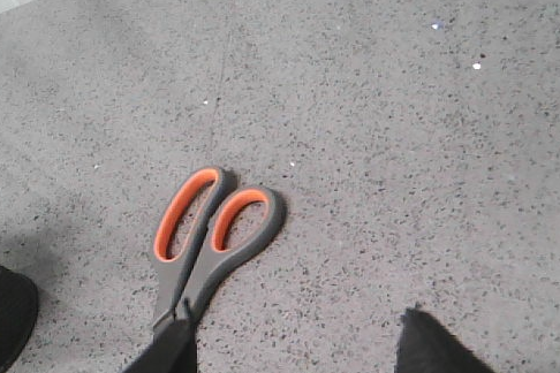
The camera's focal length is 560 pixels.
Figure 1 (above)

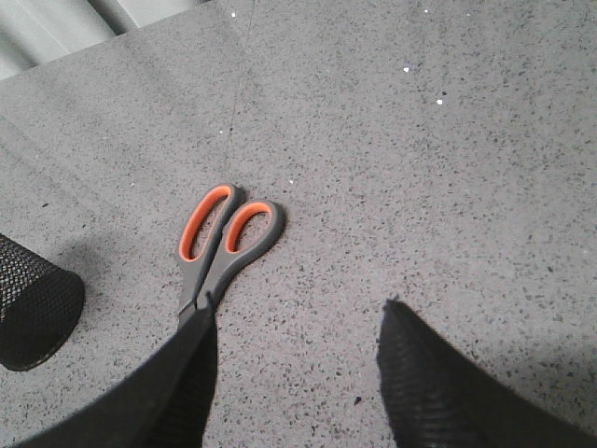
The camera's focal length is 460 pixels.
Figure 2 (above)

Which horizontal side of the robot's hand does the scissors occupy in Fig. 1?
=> left
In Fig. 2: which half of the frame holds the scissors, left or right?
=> left
